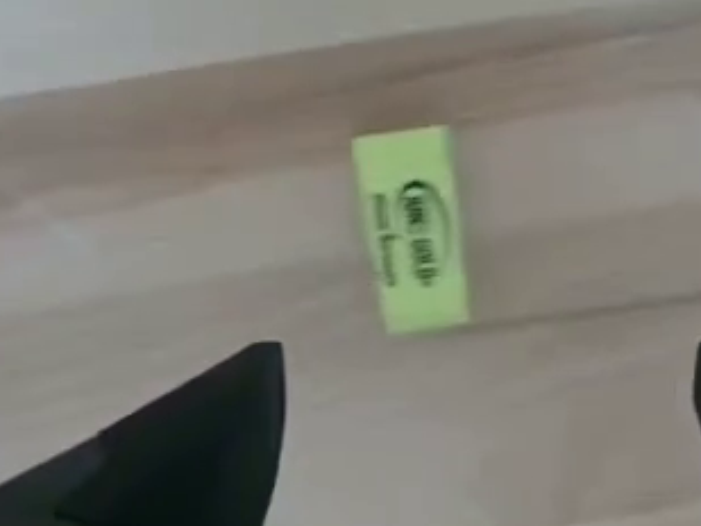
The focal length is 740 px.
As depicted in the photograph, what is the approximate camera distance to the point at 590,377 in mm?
181

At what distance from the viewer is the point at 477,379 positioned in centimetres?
18.1

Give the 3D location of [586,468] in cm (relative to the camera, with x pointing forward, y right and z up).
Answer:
(19.5, 6.4, -5.6)

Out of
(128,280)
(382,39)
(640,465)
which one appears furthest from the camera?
(640,465)

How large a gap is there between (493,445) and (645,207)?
0.073 m

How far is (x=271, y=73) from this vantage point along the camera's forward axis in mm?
148

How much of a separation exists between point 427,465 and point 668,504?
7.2 cm

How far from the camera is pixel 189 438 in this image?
78 mm

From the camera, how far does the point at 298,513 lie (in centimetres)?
19.8

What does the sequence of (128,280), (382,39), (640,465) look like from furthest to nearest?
(640,465) > (128,280) > (382,39)

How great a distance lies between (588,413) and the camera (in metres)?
0.186

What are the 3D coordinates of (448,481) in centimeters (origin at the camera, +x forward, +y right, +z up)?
(19.5, 2.6, -5.8)

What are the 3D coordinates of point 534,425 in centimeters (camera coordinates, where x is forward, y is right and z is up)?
(18.8, 4.8, -4.2)

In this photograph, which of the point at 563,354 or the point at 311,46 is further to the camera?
the point at 563,354

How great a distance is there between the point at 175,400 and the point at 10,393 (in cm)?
11.0

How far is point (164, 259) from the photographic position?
166 millimetres

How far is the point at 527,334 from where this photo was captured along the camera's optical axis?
17.6 cm

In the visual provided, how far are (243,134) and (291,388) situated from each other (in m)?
0.063

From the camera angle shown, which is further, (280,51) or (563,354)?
(563,354)

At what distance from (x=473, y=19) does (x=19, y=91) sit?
90 mm

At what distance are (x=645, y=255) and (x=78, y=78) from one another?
128 millimetres

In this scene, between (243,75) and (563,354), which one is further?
(563,354)

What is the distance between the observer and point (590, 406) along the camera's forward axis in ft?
0.608
